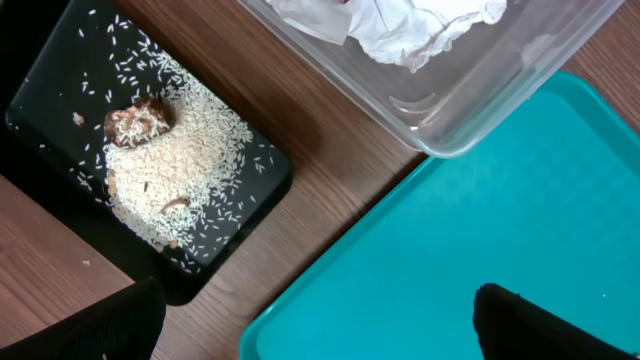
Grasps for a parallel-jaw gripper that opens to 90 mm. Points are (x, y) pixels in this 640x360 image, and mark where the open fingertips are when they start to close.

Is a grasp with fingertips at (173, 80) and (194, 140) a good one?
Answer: No

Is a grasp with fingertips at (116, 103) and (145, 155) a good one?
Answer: Yes

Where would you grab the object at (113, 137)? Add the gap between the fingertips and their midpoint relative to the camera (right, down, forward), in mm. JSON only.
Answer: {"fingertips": [[131, 96], [154, 153]], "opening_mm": 56, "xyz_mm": [-167, -53, 303]}

